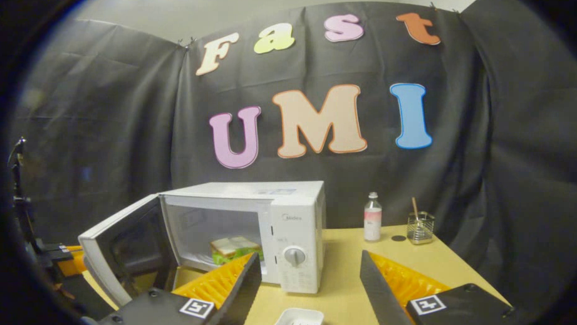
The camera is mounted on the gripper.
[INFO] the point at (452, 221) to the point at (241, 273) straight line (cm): 91.5
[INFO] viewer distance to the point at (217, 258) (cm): 42.3
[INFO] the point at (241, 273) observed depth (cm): 10.9
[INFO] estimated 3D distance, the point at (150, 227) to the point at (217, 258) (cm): 18.7
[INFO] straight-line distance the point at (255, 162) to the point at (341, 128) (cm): 39.5
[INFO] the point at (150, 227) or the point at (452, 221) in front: point at (150, 227)
